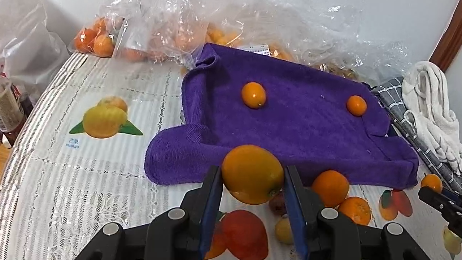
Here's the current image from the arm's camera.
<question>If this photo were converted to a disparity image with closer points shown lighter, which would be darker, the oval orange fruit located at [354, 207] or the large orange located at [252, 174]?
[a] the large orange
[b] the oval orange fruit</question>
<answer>b</answer>
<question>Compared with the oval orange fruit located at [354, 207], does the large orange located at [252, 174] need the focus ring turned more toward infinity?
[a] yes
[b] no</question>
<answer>b</answer>
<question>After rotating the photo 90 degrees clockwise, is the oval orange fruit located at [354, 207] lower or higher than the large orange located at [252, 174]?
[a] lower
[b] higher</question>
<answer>a</answer>
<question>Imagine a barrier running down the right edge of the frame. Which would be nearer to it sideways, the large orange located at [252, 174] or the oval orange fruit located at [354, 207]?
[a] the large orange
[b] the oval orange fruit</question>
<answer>b</answer>
